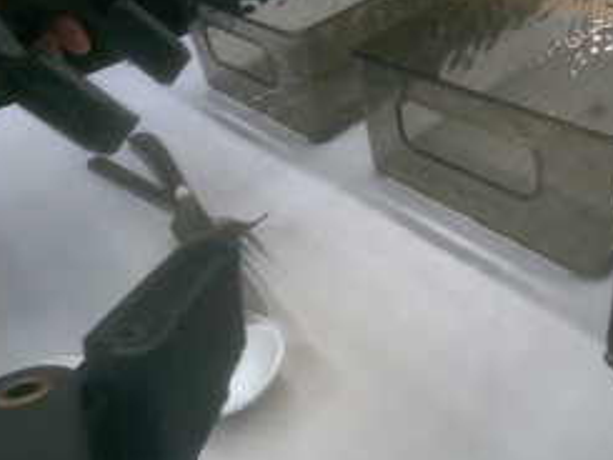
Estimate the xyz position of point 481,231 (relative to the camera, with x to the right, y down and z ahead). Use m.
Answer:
(0.089, 0.001, 0.268)

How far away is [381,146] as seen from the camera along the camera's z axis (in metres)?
0.302

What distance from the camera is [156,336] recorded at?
67mm

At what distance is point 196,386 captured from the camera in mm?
77

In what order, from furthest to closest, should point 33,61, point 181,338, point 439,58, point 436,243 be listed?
point 439,58, point 436,243, point 33,61, point 181,338

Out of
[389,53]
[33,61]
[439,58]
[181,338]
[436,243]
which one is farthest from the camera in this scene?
[439,58]

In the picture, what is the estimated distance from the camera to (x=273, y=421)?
0.710 ft

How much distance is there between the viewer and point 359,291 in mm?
257

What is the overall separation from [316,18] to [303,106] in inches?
7.18

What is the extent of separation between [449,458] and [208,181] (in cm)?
22.9

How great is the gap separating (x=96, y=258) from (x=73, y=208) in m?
0.060

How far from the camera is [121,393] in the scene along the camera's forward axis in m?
0.066

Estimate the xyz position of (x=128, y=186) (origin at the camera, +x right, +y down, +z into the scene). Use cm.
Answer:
(-11.3, -2.8, 36.6)

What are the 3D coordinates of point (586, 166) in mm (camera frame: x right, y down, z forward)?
(107, -25, 196)

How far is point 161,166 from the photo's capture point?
371mm

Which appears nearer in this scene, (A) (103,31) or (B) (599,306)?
(B) (599,306)

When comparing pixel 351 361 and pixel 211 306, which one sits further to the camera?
pixel 351 361

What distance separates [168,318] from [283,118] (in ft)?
1.048

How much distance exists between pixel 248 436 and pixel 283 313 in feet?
0.199

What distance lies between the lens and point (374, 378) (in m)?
0.219

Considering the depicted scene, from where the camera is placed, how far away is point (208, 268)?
0.275 ft

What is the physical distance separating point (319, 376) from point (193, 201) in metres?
0.137

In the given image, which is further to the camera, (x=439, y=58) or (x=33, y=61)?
(x=439, y=58)
